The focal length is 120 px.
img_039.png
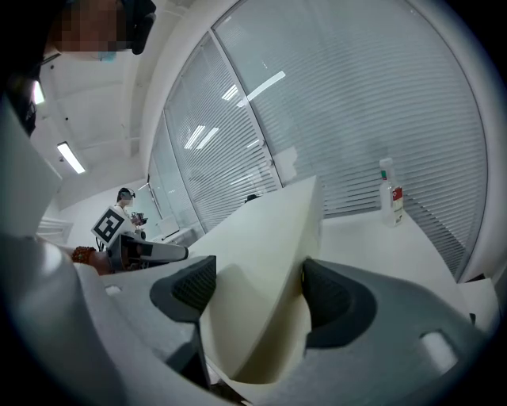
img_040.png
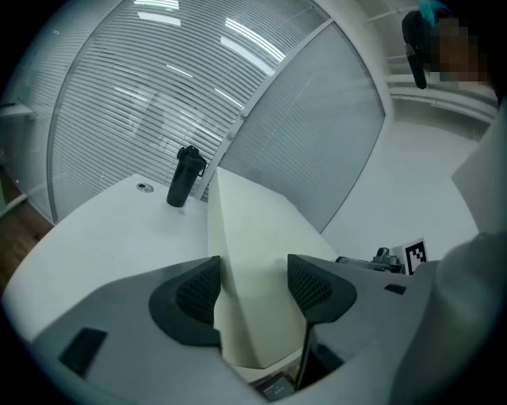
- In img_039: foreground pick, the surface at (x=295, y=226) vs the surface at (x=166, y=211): The surface at (x=295, y=226).
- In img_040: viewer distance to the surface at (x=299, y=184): 72.9 cm.
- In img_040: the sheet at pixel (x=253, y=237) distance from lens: 10.9 cm.
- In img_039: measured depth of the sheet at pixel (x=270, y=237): 10.6 cm.
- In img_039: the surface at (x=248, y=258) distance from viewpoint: 9.8 cm.
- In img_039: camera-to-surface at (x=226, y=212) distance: 95.1 cm.
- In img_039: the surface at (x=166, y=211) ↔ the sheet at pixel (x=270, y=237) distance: 286.7 cm.
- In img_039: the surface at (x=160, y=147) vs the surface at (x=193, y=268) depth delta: 143.5 cm.
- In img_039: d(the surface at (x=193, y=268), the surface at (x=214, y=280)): 3.4 cm.
